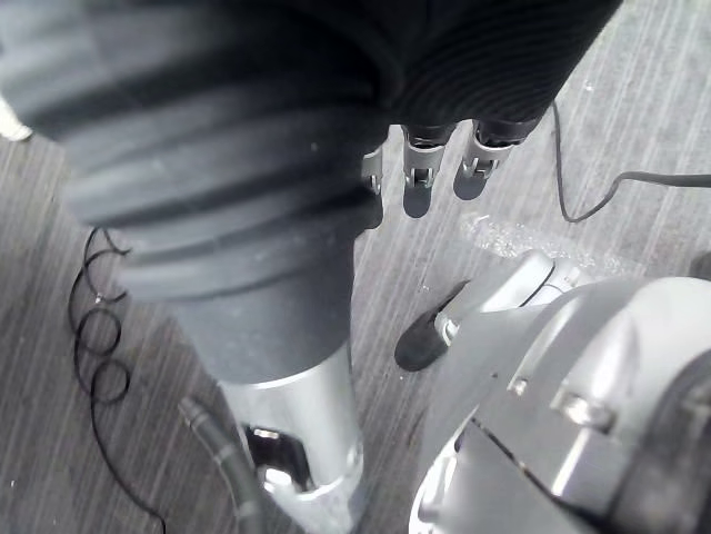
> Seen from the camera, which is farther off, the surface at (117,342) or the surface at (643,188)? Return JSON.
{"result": "surface at (117,342)"}
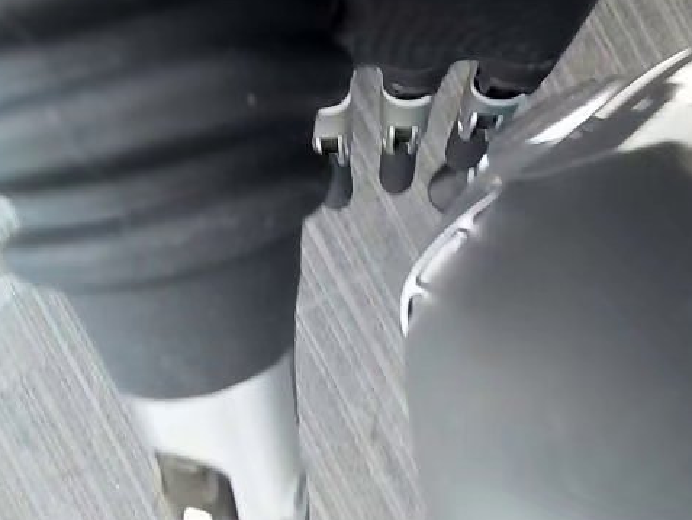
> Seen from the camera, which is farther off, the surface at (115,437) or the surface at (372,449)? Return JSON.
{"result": "surface at (115,437)"}
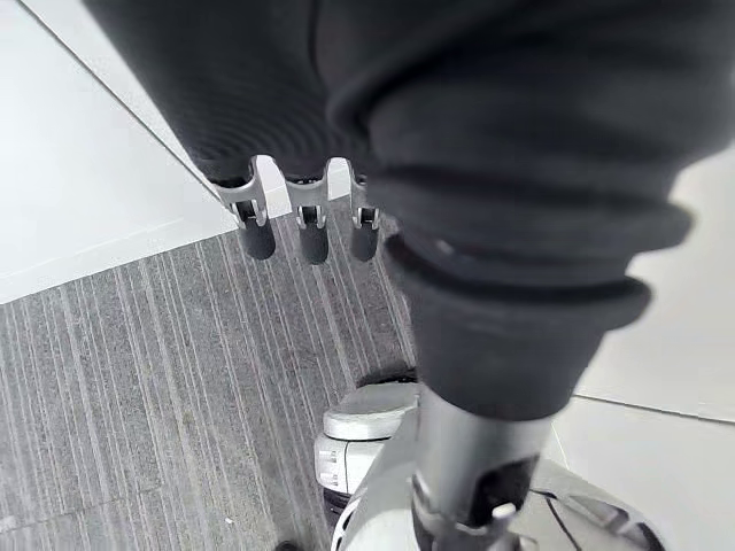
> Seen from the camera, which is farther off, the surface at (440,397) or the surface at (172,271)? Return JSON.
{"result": "surface at (172,271)"}
